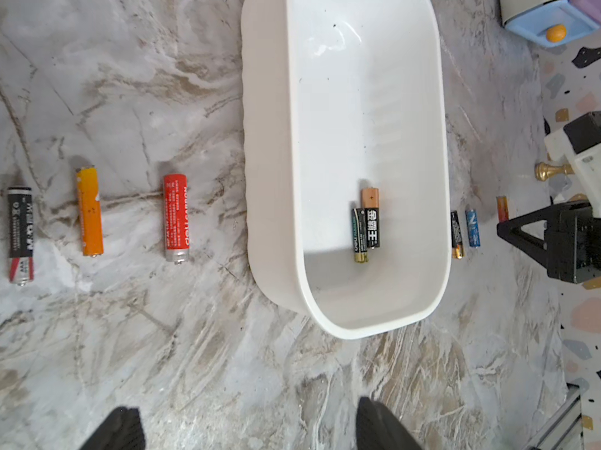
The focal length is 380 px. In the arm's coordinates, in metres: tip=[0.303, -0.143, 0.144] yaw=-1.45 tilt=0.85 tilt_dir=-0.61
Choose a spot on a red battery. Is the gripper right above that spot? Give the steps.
Red battery: pixel (177, 225)
Spot straight below the gripper: (100, 337)
Gap right in the picture ≈ 0.036 m
Gap up in the picture ≈ 0.057 m
Picture right, in the arm's axes = (cos(yaw), sin(yaw)) = (cos(-1.45), sin(-1.45)) = (0.121, -0.993)
Picture up, in the arm's axes = (-sin(yaw), cos(yaw)) = (0.993, 0.121)
Move = gap right × picture right + gap up × picture up = 0.036 × (0.121, -0.993) + 0.057 × (0.993, 0.121) = (0.061, -0.029) m
New position = tip + move = (0.303, -0.143) + (0.061, -0.029) = (0.364, -0.172) m
Length of the move = √(0.061² + (-0.029)²) = 0.068 m
Lined up (within 0.02 m)? 0.068 ≥ 0.02, so no
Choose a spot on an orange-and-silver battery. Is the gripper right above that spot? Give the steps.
Orange-and-silver battery: pixel (87, 175)
Spot straight below the gripper: (100, 337)
Gap right in the picture ≈ -0.014 m
Gap up in the picture ≈ 0.079 m
Picture right, in the arm's axes = (cos(yaw), sin(yaw)) = (cos(-1.45), sin(-1.45)) = (0.121, -0.993)
Picture up, in the arm's axes = (-sin(yaw), cos(yaw)) = (0.993, 0.121)
Move = gap right × picture right + gap up × picture up = -0.014 × (0.121, -0.993) + 0.079 × (0.993, 0.121) = (0.077, 0.023) m
New position = tip + move = (0.303, -0.143) + (0.077, 0.023) = (0.380, -0.120) m
Length of the move = √(0.077² + 0.023²) = 0.080 m
Lined up (within 0.02 m)? 0.080 ≥ 0.02, so no
